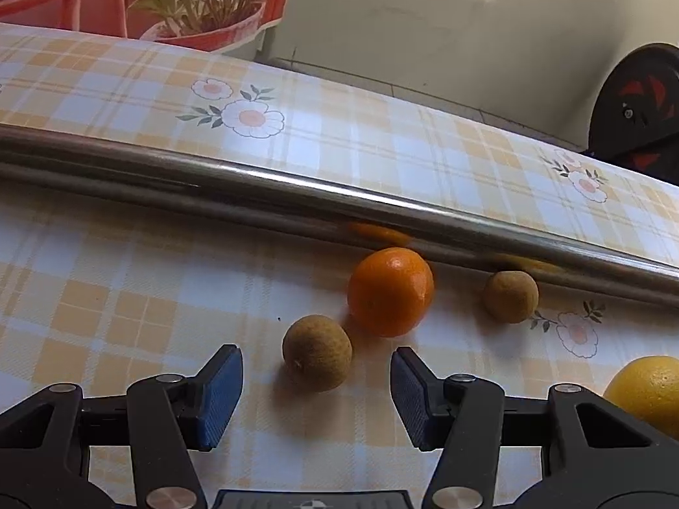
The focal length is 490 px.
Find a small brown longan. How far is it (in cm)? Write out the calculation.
Pixel: (317, 351)
Opposite edges: (302, 317), (332, 389)
Apparent size = sqrt((332 - 302)^2 + (389 - 317)^2) = 78 px
Actual size: about 2.9 cm
Depth = focal length * actual size / apparent size = 490 * 2.9 / 78 = 18.2 cm
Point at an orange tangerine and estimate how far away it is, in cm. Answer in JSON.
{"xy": [390, 292], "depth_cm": 18.7}
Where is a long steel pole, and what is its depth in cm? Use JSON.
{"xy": [259, 186], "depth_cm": 21.0}
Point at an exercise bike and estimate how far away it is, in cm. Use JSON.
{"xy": [667, 108], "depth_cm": 91.6}
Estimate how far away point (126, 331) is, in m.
0.176
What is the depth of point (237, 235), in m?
0.221
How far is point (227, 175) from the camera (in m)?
0.207
